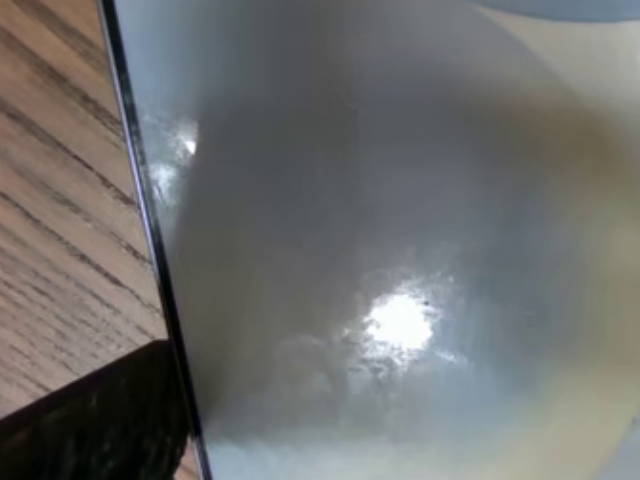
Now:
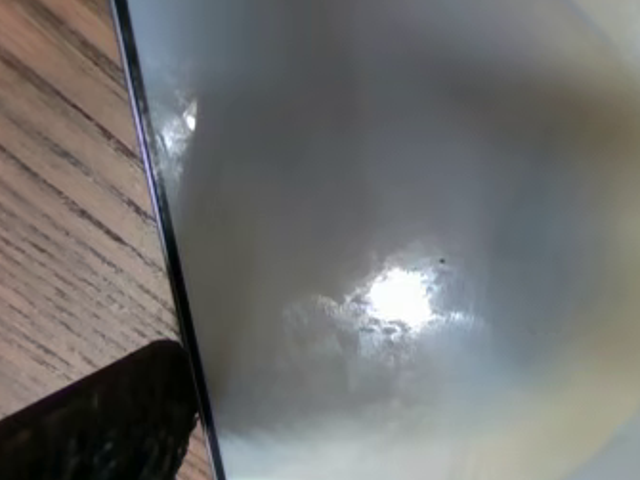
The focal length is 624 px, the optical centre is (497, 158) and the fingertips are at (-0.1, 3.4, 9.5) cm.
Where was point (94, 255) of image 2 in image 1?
[93, 297]
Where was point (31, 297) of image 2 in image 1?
[32, 338]
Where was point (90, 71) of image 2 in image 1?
[91, 124]
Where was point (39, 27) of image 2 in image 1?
[43, 85]
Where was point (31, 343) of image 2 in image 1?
[31, 382]
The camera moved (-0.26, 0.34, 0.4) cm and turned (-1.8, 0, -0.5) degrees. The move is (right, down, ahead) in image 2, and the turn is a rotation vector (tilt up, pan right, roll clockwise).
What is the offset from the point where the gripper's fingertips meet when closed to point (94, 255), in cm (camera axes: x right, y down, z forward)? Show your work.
Match in image 1: (93, 297)
Lens distortion: small
Without the rotation = (93, 297) rotated by (1.8, 0, 0.5) degrees = (94, 273)
Shift in y = 273 − 255 = 18 px
Pixels from centre = 273 − 158 = 115 px
Depth = (focal length × move down − pixels from centre × move ahead) ÷ shift = (624 × 0.34 − 115 × 0.4) ÷ 18 = (212.16 − 46) ÷ 18 = 166.16 ÷ 18 = 9.2 cm
Right of the camera = (x − centre x) × depth ÷ focal length = (94 − 497) × 9.2 ÷ 624 = -5.9 cm
Down from the camera = (y − centre y) × depth ÷ focal length = (255 − 158) × 9.2 ÷ 624 = 1.4 cm
From the fingertips = (right, down, depth) − fingertips = (-5.9, 1.4, 9.2) − (-0.1, 3.4, 9.5) = (-5.8, -2.0, -0.3) cm
Would closing now pinch that exact spot? no
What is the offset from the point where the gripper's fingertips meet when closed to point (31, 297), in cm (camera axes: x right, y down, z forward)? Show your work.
Match in image 1: (32, 338)
Lens distortion: small
Without the rotation = (32, 338) rotated by (1.8, 0, 0.5) degrees = (34, 313)
Shift in y = 313 − 297 = 16 px
Pixels from centre = 313 − 158 = 155 px
Depth = (focal length × move down − pixels from centre × move ahead) ÷ shift = (624 × 0.34 − 155 × 0.4) ÷ 16 = (212.16 − 62) ÷ 16 = 150.16 ÷ 16 = 9.4 cm
Right of the camera = (x − centre x) × depth ÷ focal length = (31 − 497) × 9.4 ÷ 624 = -7.0 cm
Down from the camera = (y − centre y) × depth ÷ focal length = (297 − 158) × 9.4 ÷ 624 = 2.1 cm
From the fingertips = (right, down, depth) − fingertips = (-7.0, 2.1, 9.4) − (-0.1, 3.4, 9.5) = (-6.9, -1.3, -0.1) cm
Would closing now pinch that exact spot? no
